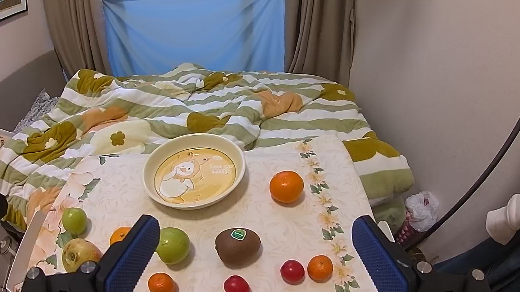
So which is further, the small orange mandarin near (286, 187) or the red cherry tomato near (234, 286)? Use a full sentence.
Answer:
Between the small orange mandarin near (286, 187) and the red cherry tomato near (234, 286), the greater distance from the camera belongs to the small orange mandarin.
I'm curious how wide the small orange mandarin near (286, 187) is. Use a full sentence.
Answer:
The width of the small orange mandarin near (286, 187) is 0.058 meters.
